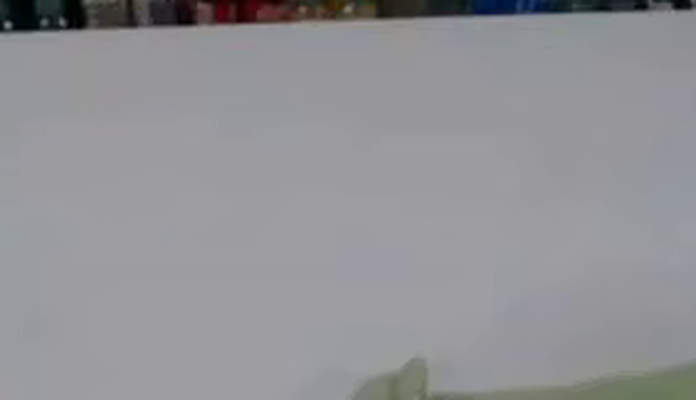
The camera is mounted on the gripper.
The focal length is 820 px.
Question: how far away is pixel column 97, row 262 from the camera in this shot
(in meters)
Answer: 0.291 m

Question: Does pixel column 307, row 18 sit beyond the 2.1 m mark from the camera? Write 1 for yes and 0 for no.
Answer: 0

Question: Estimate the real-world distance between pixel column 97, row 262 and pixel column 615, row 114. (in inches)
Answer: 9.8 in

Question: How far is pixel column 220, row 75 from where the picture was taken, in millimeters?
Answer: 402 mm

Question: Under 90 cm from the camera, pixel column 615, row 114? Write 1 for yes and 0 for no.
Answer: 1

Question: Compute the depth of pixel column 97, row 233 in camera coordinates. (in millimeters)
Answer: 303 mm

